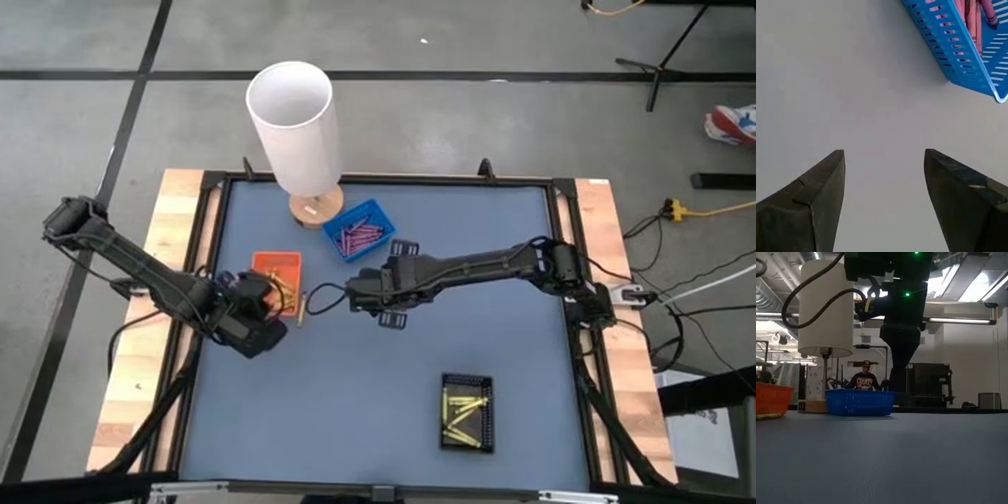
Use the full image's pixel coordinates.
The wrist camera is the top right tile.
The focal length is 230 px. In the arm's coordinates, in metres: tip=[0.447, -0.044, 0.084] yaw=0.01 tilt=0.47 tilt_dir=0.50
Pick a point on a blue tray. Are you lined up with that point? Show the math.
Blue tray: at (968, 63)
Going straight down, the gripper lands at: (832, 134)
Error right in the image ≈ 0.101 m
Error up in the image ≈ 0.058 m
Image right, in the arm's axes = (cos(yaw), sin(yaw)) = (cos(0.01), sin(0.01)) = (1.000, 0.010)
Image up, in the arm's axes = (-sin(yaw), cos(yaw)) = (-0.010, 1.000)
Move = error right × image right + error up × image up = 0.101 × (1.000, 0.010) + 0.058 × (-0.010, 1.000) = (0.100, 0.059) m
New position = tip + move = (0.447, -0.044) + (0.100, 0.059) = (0.547, 0.015) m
Length of the move = √(0.100² + 0.059²) = 0.116 m
Lined up (within 0.02 m)? 0.116 ≥ 0.02, so no
